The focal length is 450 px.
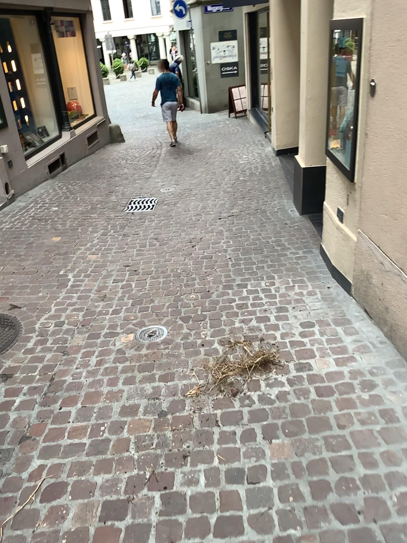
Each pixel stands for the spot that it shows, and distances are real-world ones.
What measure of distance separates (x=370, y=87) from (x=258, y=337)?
1503mm

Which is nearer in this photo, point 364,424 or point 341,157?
point 364,424

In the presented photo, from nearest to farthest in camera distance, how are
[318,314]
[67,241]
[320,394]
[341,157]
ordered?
[320,394]
[318,314]
[341,157]
[67,241]

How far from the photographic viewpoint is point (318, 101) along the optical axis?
13.7 feet

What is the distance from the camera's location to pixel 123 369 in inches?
101

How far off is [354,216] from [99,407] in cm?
186

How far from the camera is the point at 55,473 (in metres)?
1.94

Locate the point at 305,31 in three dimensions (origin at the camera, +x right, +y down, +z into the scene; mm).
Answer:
(921, -2095, 4055)

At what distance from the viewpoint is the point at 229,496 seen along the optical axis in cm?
173

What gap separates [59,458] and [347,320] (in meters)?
1.78

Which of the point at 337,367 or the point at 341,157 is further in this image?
the point at 341,157

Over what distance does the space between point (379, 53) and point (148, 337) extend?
6.63 ft

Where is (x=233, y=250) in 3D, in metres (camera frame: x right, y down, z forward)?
(0.27, -0.14, 4.04)

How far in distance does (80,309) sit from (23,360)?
24.6 inches

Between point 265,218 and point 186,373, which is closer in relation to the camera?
point 186,373

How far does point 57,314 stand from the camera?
3250 mm

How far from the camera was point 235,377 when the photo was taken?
238cm

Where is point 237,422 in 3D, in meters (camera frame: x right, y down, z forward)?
(0.16, 0.72, 2.09)

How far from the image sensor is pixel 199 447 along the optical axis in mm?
1971

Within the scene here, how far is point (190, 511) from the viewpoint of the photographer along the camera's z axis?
5.53 feet

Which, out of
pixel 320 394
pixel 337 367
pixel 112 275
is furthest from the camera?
pixel 112 275

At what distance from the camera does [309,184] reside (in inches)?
177

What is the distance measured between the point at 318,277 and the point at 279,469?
1825mm
